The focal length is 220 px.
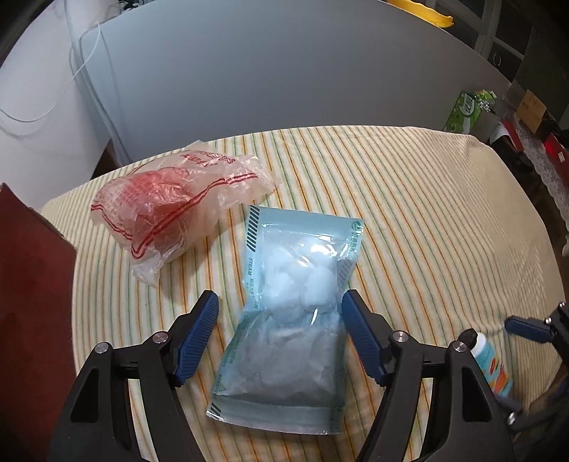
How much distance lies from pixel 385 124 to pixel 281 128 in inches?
14.08

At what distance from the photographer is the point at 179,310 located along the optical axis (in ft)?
0.388

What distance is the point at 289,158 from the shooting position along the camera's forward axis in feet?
0.586

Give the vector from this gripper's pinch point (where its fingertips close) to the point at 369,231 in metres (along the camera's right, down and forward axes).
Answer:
(0.063, -0.038, 0.015)

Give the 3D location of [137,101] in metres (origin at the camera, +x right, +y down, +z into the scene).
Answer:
(-0.349, -0.329, 0.373)

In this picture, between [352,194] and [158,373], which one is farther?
[352,194]

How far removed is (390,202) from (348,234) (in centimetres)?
6.1

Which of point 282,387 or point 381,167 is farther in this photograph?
point 381,167

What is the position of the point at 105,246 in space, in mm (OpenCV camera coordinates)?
(-145, 9, 138)

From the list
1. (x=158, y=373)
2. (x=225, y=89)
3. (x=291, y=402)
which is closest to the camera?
(x=158, y=373)

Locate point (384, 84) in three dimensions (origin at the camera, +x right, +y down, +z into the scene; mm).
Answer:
(303, -439, 467)

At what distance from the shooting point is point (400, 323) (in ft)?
0.374

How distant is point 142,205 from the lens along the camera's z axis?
0.312 feet

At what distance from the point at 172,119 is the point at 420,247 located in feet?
1.911

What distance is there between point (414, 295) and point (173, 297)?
157 mm

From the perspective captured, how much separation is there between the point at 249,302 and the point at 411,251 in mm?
117

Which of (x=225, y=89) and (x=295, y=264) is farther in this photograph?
(x=225, y=89)

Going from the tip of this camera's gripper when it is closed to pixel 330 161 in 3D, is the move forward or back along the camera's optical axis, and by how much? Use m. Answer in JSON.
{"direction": "forward", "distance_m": 0.048}

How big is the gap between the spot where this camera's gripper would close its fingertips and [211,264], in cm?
4.7

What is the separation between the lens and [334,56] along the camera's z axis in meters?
0.388

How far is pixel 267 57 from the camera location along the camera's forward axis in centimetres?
37.4

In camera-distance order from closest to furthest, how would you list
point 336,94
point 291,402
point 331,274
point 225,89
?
point 291,402 → point 331,274 → point 225,89 → point 336,94

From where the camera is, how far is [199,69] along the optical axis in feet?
1.185

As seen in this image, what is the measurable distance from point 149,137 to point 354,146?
21.49 inches

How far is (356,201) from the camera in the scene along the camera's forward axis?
0.158 metres

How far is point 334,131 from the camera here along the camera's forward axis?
20.1cm

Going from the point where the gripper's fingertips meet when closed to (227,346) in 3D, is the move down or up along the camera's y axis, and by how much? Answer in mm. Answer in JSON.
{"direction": "down", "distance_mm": 27}
